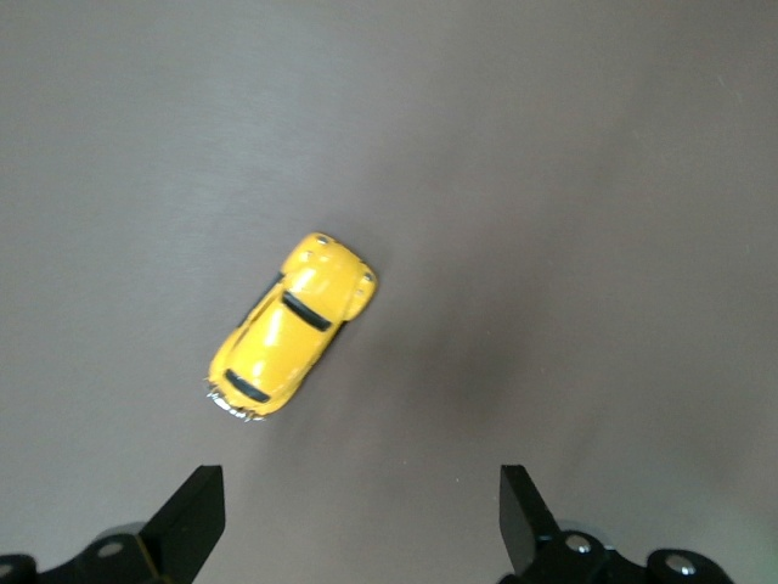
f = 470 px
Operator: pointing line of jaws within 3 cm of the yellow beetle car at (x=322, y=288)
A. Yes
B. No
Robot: B.
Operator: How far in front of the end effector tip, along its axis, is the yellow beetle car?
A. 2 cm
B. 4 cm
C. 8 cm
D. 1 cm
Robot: C.
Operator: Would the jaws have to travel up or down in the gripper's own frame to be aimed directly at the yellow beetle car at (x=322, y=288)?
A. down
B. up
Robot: B.
